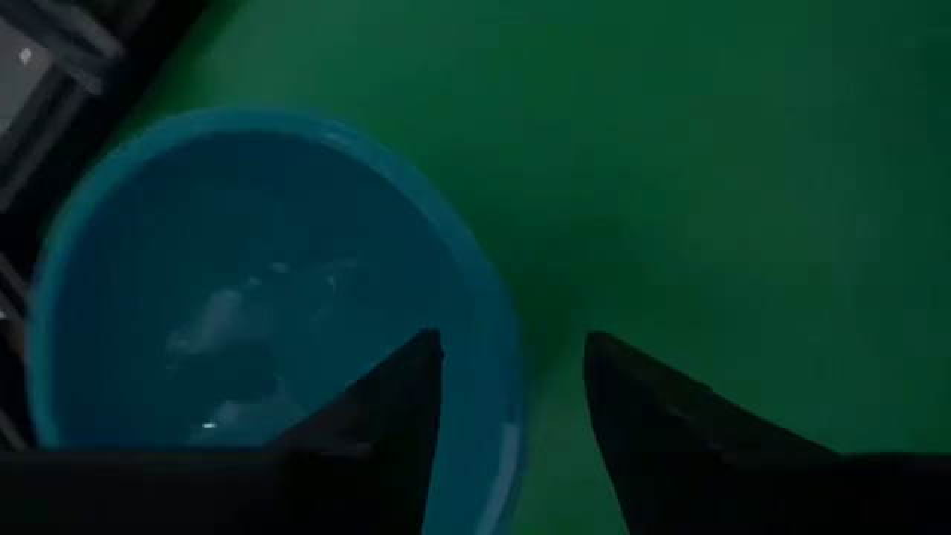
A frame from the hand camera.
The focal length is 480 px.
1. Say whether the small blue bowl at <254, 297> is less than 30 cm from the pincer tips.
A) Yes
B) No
A
